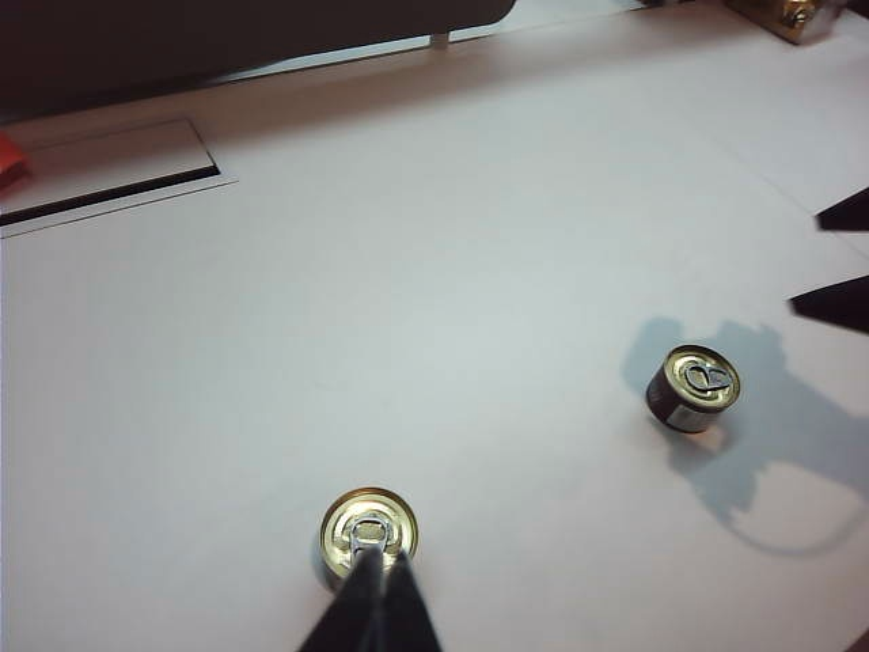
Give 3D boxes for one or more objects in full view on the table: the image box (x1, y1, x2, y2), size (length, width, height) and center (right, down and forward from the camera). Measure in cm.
1. small tin can: [646, 345, 740, 433]; [5.4, 5.1, 3.9]; [18.6, 5.0, 45.1] cm

